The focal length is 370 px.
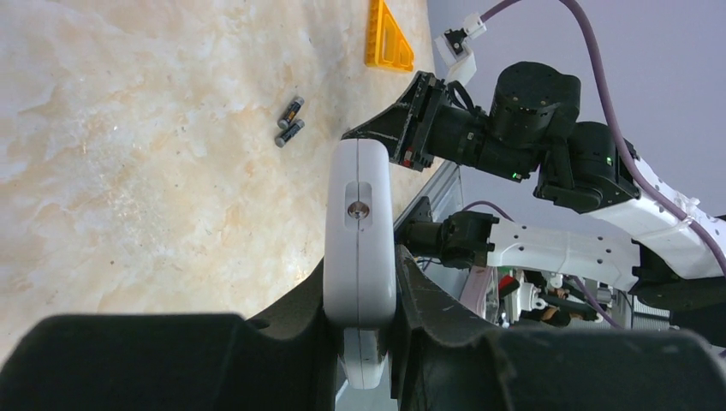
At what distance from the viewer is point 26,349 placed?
3.2 centimetres

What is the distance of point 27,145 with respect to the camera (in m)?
0.212

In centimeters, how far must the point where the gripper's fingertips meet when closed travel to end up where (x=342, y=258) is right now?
6.4

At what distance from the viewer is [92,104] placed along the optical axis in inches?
9.38

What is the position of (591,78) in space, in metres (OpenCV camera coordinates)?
(0.406, -0.233, 0.671)

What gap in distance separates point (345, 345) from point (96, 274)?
233 mm

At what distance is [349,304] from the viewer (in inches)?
3.27

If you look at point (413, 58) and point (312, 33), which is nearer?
point (312, 33)

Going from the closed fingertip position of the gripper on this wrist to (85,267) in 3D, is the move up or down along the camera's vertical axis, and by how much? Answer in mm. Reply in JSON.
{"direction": "down", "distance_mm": 21}

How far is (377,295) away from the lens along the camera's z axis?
82 mm

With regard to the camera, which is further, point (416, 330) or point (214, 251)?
point (214, 251)

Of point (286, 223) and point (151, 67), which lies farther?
point (286, 223)

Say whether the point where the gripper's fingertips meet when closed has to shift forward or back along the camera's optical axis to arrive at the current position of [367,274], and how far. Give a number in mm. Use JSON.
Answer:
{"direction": "back", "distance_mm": 66}

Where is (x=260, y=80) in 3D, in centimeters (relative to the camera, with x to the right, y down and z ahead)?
(-10.5, -12.1, 35.8)

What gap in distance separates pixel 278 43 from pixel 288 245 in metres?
0.211

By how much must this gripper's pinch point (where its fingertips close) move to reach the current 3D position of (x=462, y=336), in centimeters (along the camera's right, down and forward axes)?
(1.8, 0.6, -7.7)

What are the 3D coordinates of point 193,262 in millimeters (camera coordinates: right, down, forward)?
(-147, 48, 308)

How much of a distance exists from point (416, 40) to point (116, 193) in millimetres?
560

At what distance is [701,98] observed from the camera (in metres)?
0.613

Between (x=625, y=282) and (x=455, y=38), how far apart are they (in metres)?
0.385

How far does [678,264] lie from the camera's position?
16.59 inches

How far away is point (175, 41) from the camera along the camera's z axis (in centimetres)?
28.2

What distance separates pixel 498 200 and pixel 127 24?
809 millimetres

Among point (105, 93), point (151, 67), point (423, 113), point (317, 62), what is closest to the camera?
point (105, 93)

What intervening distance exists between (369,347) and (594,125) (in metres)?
0.367

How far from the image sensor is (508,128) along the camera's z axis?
1.080ft

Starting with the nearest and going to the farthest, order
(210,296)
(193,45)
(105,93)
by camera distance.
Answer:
(105,93), (193,45), (210,296)
